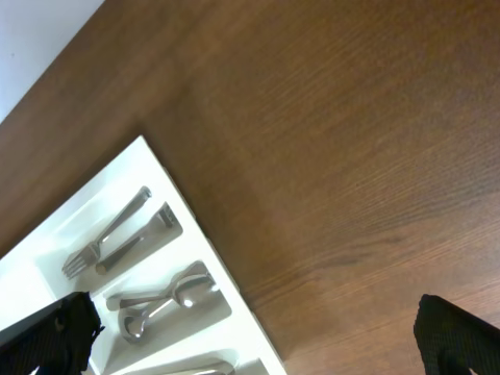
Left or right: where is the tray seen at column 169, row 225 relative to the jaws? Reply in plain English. Should be left.
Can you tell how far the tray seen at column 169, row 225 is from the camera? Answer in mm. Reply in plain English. Its depth is about 413 mm.
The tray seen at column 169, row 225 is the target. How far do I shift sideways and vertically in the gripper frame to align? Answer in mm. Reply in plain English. Move 104 mm to the left and 144 mm down.
